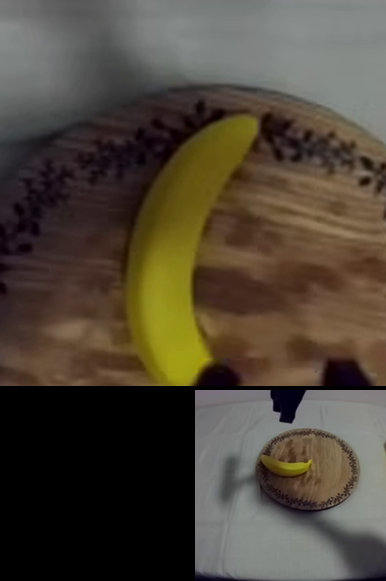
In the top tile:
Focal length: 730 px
Depth reading at the board near (x=314, y=267)?
Options: 64.3 centimeters | 38.1 centimeters
38.1 centimeters
Depth reading at the banana near (x=170, y=246)?
Options: 33.3 centimeters | 66.8 centimeters | 133.9 centimeters
33.3 centimeters
Checking: how far is the banana near (x=170, y=246) from the surface at (x=108, y=193)?
Options: 1.9 centimeters | 2.9 centimeters | 4.4 centimeters
4.4 centimeters
